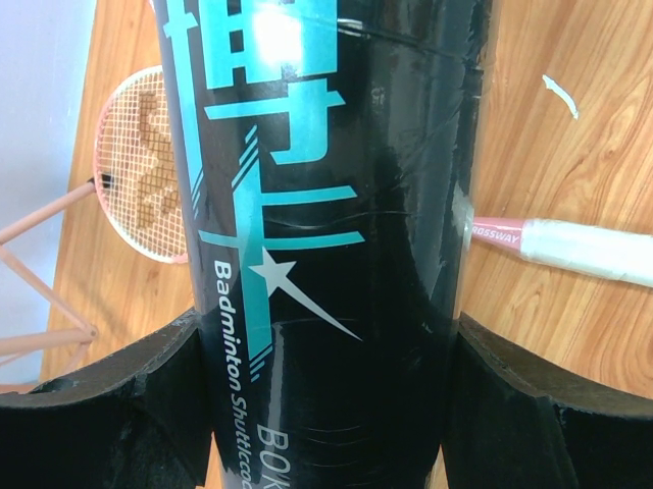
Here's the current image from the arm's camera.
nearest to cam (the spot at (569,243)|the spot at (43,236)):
The spot at (569,243)
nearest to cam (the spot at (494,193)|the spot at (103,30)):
The spot at (494,193)
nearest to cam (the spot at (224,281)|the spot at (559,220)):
The spot at (224,281)
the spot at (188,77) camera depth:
7.0 cm
